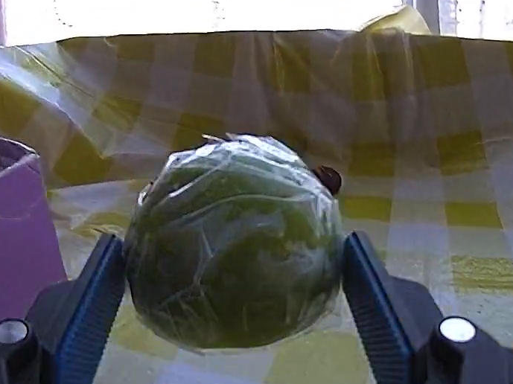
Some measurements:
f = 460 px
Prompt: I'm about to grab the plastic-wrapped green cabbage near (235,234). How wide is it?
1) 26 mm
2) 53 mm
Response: 2)

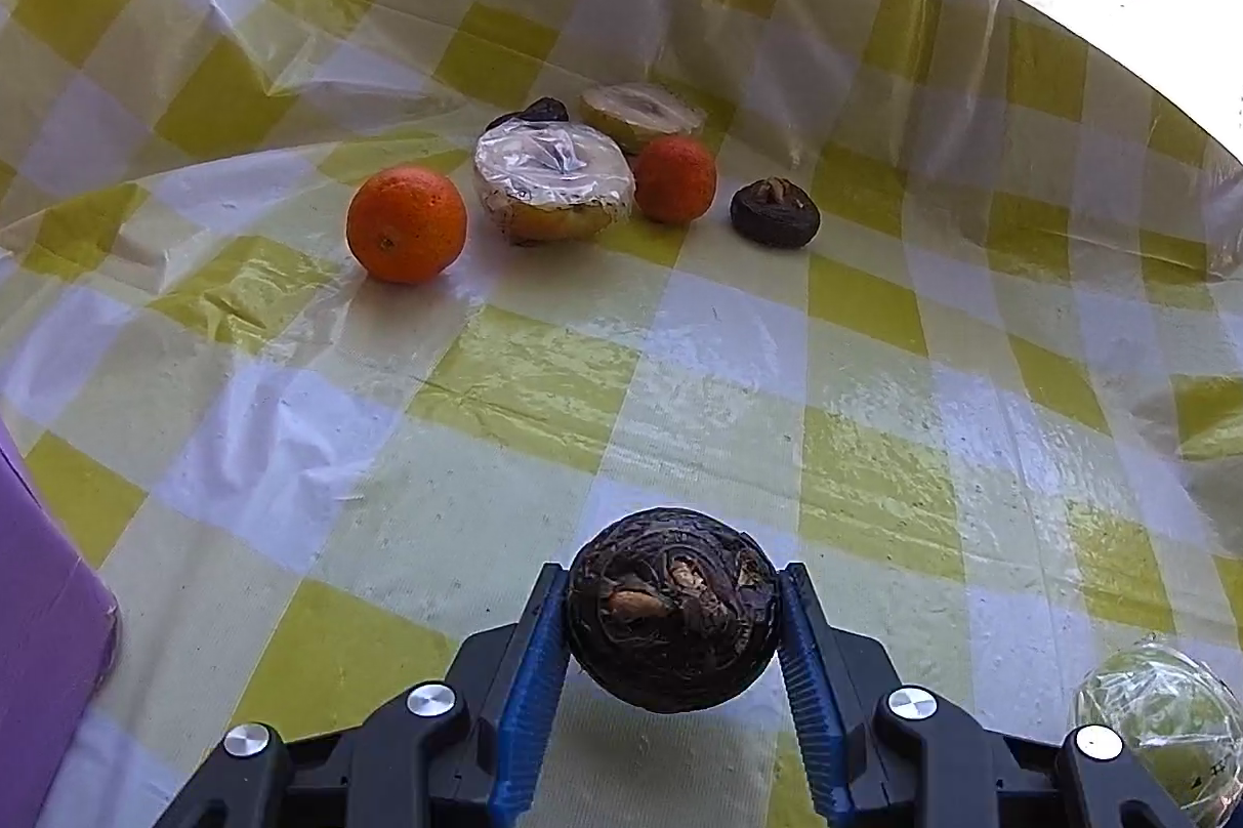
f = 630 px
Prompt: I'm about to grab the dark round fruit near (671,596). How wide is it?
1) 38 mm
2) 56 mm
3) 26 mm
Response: 1)

